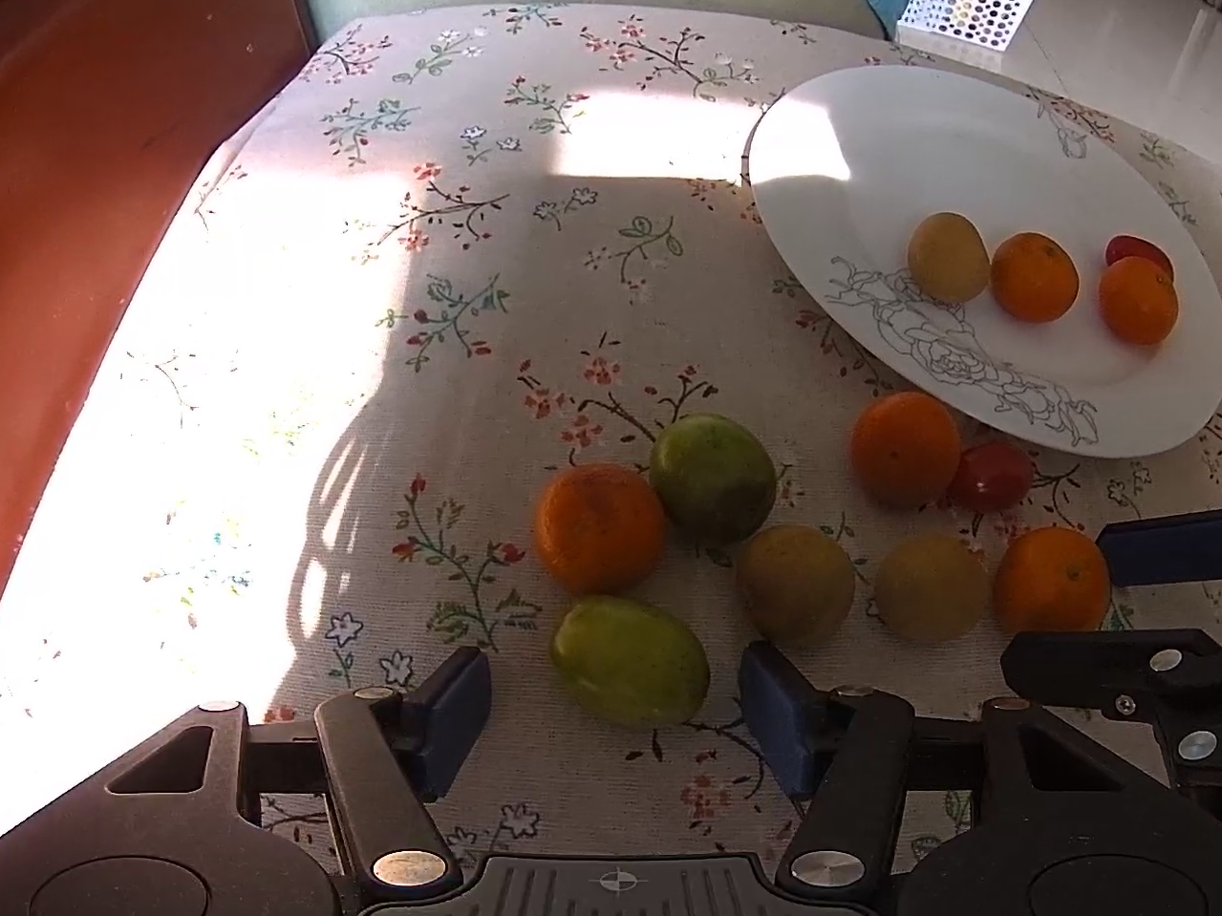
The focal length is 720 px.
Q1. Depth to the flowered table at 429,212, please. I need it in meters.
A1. Maybe 0.240 m.

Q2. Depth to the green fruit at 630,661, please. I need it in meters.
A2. Maybe 0.148 m.

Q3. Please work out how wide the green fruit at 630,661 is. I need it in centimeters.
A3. I'd estimate 3.5 cm.

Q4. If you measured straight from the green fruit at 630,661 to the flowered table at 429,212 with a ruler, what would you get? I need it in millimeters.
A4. Roughly 180 mm.

